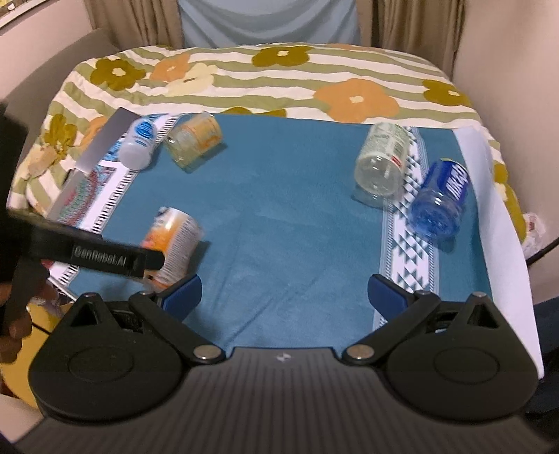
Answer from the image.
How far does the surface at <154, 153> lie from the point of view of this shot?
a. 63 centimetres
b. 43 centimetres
b.
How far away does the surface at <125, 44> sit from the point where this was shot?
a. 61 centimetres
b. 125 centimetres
b.
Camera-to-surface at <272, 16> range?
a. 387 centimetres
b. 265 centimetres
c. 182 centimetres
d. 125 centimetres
d.
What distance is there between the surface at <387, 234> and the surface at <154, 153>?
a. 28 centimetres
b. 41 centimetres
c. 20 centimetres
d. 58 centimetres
b.
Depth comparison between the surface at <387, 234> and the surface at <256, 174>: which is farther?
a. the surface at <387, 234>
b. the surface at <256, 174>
b.
